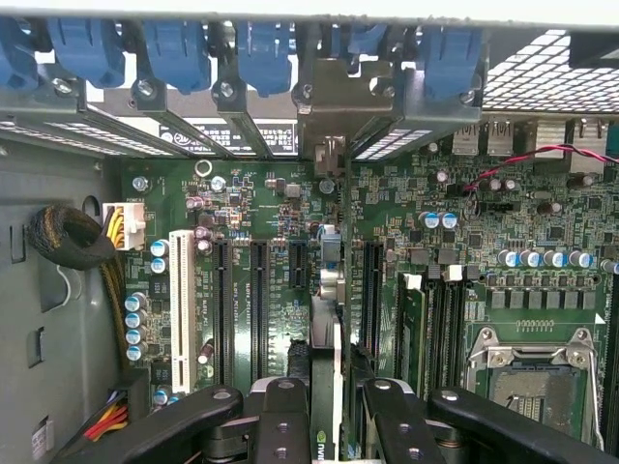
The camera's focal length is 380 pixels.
[request] What depth does the camera see the blue latches at [262, 49] at?
[reply] 8.0 cm
[request] What depth does the camera see the green motherboard at [262, 193] at?
[reply] 20.6 cm
[request] What depth does the camera see the spot at [545, 55] at?
[reply] 10.4 cm
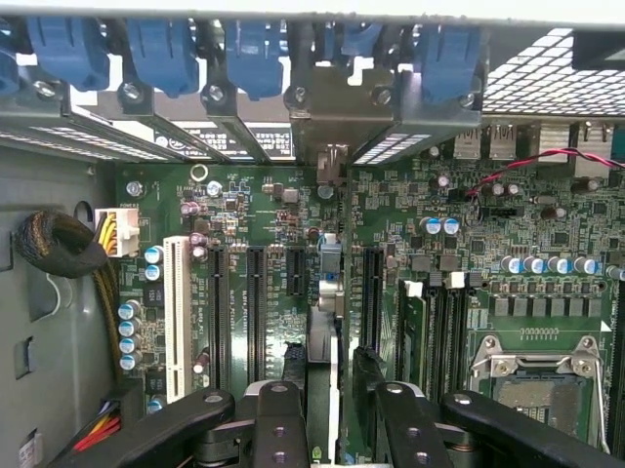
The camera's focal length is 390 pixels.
[request] What depth does the camera see the motherboard at [255, 205] at?
[reply] 20.3 cm
[request] What depth does the camera see the spot at [621, 196] at?
[reply] 20.8 cm
[request] What depth does the camera see the CPU socket at [532, 375] at?
[reply] 21.3 cm
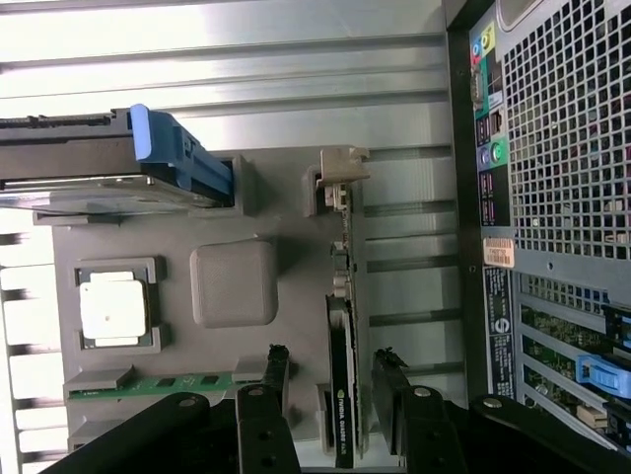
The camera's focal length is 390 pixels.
[request] What depth does the camera see the gpu at [343, 326] at?
[reply] 20.1 cm
[request] What depth does the camera see the spot at [309, 106] at?
[reply] 27.7 cm
[request] What depth does the camera see the spot at [482, 243] at?
[reply] 26.4 cm
